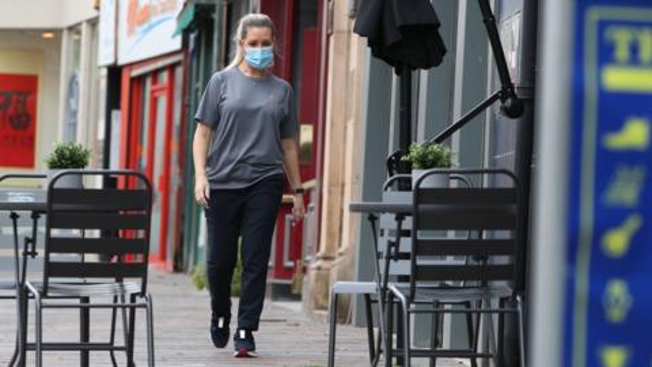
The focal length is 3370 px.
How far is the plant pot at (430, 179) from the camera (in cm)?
1291.4
